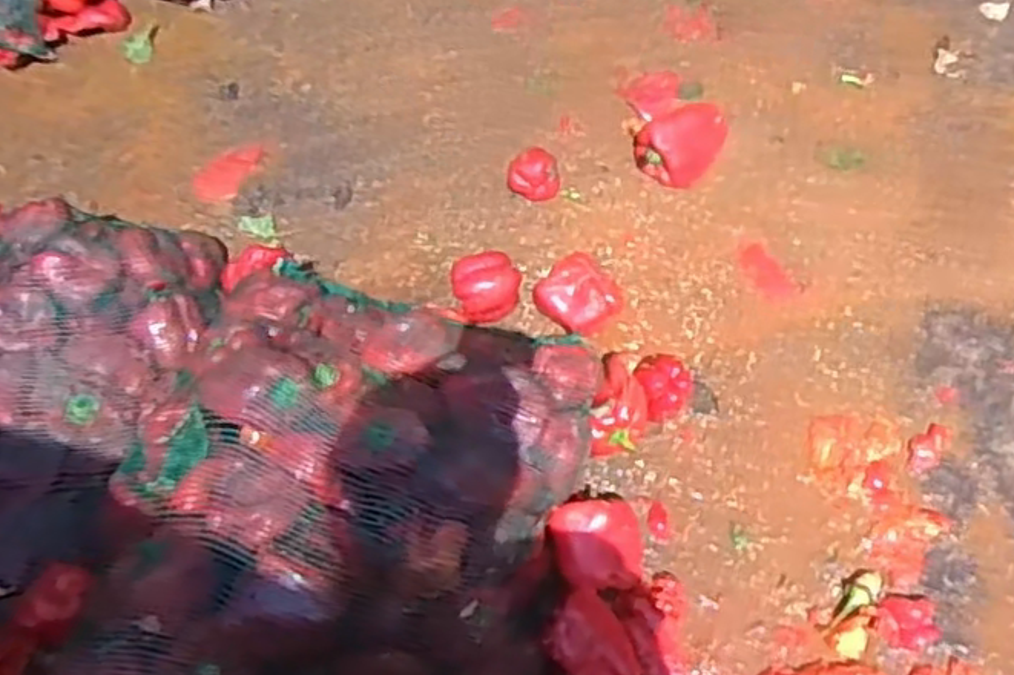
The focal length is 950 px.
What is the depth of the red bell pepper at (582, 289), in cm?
130.1
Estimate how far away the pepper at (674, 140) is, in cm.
142.7
